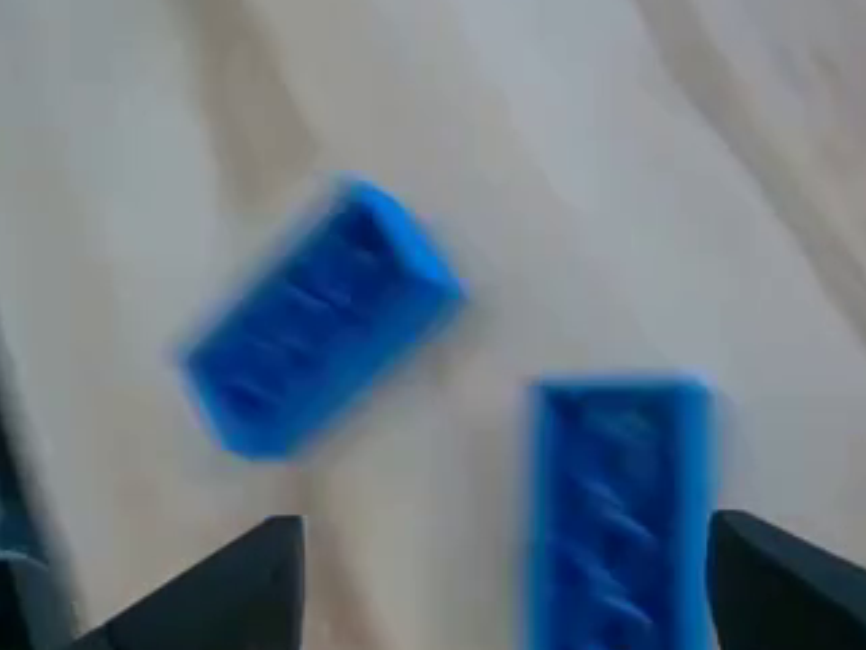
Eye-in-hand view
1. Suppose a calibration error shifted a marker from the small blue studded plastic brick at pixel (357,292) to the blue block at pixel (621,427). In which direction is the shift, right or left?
right
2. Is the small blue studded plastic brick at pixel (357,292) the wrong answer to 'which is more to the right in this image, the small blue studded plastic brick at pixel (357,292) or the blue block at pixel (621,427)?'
yes
